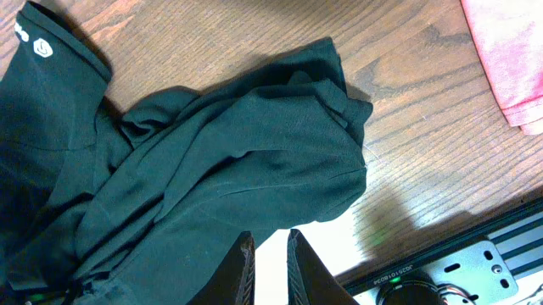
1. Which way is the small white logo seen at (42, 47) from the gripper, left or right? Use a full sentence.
To line up with the small white logo seen at (42, 47), the gripper must shift left.
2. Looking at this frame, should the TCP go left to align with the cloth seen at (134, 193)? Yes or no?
Yes
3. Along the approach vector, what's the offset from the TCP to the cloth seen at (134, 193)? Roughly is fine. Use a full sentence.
Ignoring sideways offset, the cloth seen at (134, 193) is ahead of the fingertips along the tool axis by 20 cm.
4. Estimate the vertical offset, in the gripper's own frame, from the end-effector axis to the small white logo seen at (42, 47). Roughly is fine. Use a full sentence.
The TCP, moving up or down in the tool frame to center on the small white logo seen at (42, 47), needs to go 5 cm up.
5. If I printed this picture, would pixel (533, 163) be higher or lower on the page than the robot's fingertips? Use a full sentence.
In the picture, pixel (533, 163) appears higher than the robot's fingertips.
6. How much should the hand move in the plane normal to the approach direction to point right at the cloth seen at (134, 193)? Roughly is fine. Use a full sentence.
In the gripper's frame, pointing the fingers straight at the cloth seen at (134, 193) calls for a shift of 16 cm left and 11 cm down.
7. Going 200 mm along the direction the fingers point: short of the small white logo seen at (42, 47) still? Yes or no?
Yes
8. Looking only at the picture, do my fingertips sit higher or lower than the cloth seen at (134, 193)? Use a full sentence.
The fingertips are lower in the picture.
